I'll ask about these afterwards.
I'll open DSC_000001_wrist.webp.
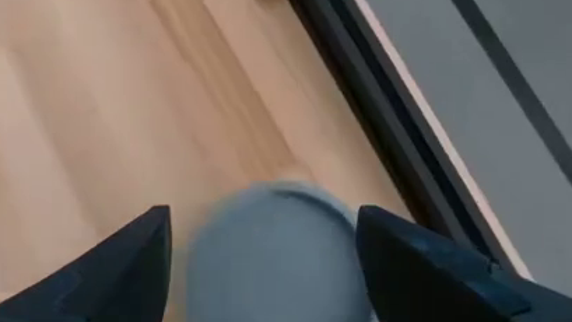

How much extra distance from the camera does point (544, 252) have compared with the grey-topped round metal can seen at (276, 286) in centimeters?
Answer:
~118 centimetres
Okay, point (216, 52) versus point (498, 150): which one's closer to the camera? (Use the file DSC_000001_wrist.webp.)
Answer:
Point (216, 52)
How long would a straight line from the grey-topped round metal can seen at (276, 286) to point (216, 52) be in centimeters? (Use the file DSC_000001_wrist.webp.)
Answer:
~12 centimetres
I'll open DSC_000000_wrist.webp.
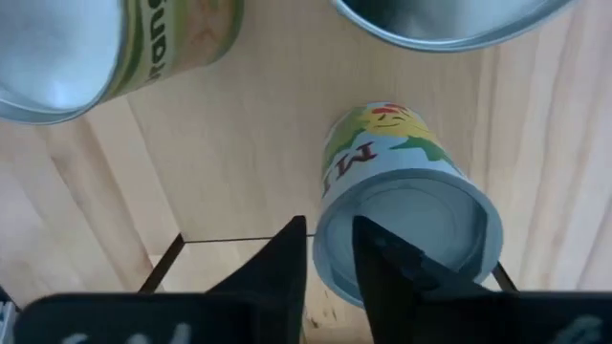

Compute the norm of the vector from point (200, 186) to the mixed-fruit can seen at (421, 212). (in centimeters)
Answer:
~19 centimetres
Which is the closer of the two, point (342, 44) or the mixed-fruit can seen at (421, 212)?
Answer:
The mixed-fruit can seen at (421, 212)
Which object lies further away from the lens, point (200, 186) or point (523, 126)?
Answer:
Point (200, 186)
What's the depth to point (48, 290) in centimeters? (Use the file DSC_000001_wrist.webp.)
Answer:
~6 centimetres
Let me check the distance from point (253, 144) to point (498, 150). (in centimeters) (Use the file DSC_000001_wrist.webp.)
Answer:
~131 centimetres
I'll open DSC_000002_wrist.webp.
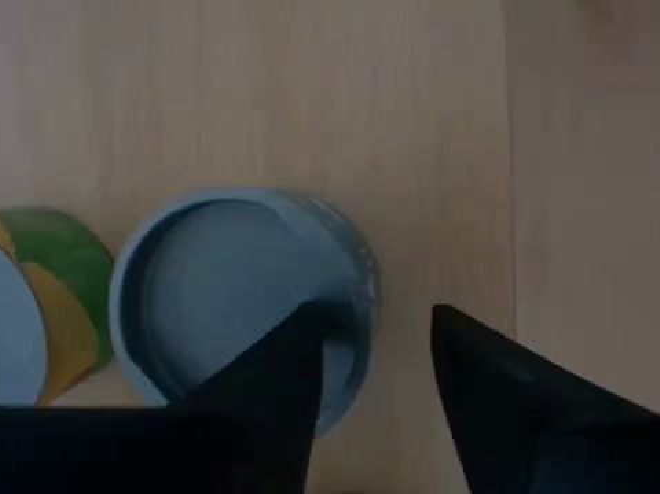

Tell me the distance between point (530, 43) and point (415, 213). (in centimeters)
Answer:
~7 centimetres
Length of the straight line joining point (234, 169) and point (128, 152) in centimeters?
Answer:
~4 centimetres
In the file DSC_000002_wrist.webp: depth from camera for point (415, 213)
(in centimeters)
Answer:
~14 centimetres
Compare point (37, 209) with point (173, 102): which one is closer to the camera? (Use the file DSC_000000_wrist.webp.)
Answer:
Point (173, 102)
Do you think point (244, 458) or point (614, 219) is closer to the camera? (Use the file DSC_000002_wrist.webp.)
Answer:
Point (244, 458)
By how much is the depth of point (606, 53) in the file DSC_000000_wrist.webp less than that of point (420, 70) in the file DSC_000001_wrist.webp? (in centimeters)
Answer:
115 centimetres
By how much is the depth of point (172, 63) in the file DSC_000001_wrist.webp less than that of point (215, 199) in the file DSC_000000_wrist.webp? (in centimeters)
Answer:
5 centimetres
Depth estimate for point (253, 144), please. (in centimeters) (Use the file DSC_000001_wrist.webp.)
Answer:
~21 centimetres
